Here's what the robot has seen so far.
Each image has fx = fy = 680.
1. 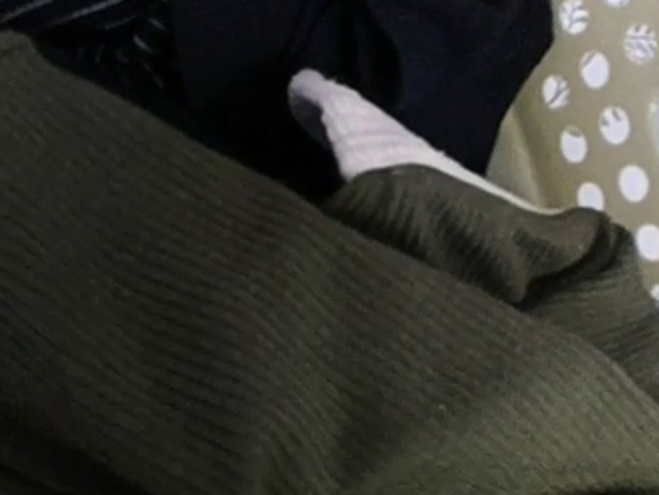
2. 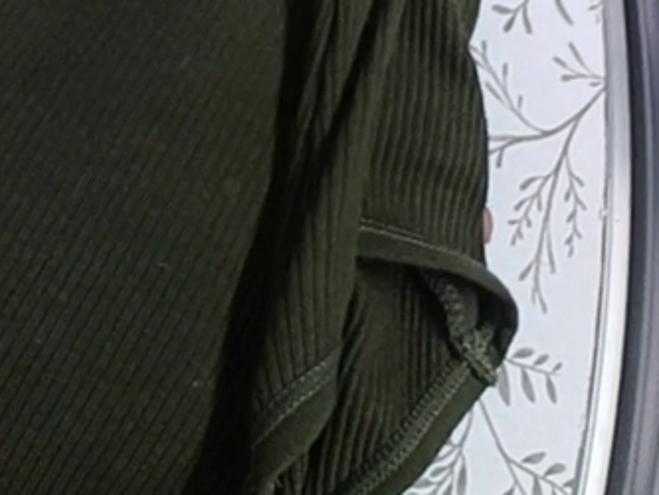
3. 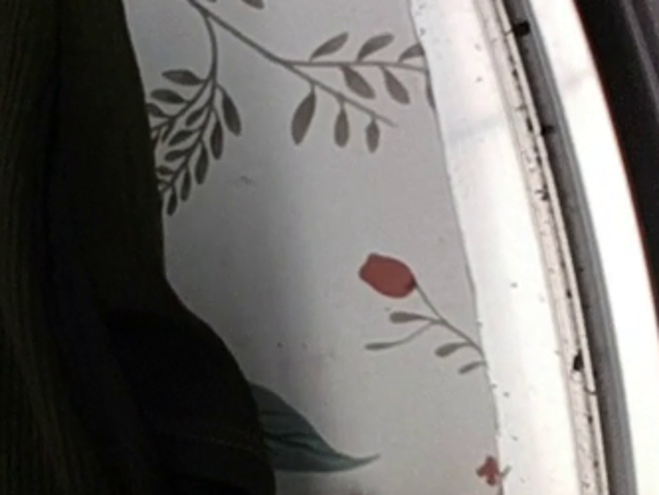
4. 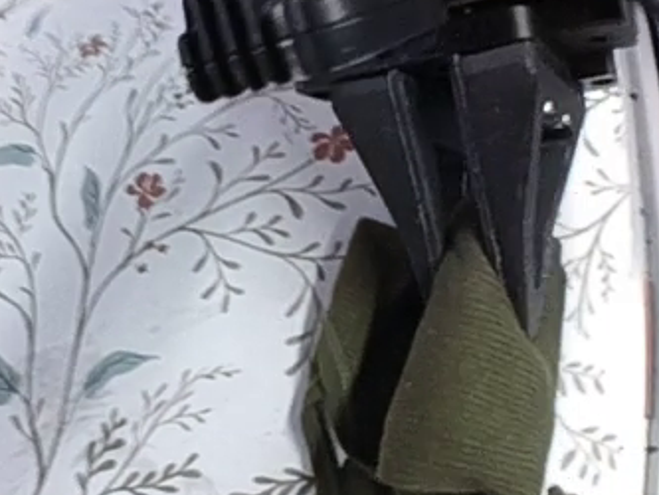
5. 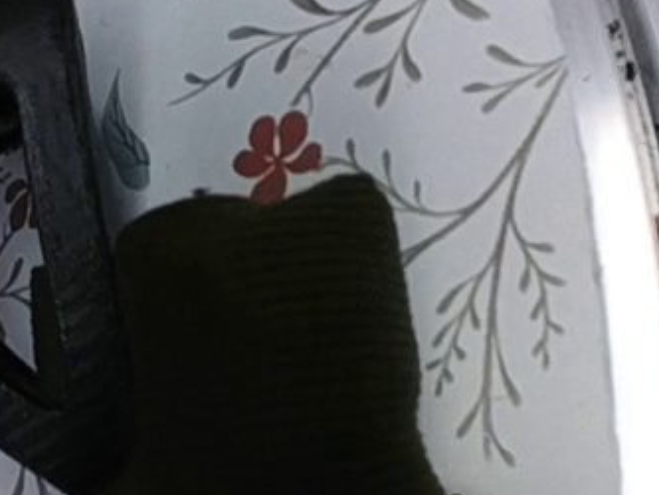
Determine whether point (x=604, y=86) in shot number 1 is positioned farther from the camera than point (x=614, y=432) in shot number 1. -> yes
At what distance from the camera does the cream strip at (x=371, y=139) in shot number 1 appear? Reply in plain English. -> The camera is 11.2 cm from the cream strip at (x=371, y=139) in shot number 1.
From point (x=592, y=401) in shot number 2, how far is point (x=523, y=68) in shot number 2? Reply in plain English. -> roughly 8.1 cm
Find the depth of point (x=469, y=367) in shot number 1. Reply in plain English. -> Point (x=469, y=367) in shot number 1 sits about 9.7 cm away.
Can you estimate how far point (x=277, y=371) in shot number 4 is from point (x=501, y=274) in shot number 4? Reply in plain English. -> 7.9 cm or so.
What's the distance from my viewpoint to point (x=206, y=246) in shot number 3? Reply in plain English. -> It's 10.8 cm away.
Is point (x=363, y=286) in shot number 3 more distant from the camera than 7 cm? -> yes
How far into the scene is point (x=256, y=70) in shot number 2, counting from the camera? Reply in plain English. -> Close to 11.9 cm.
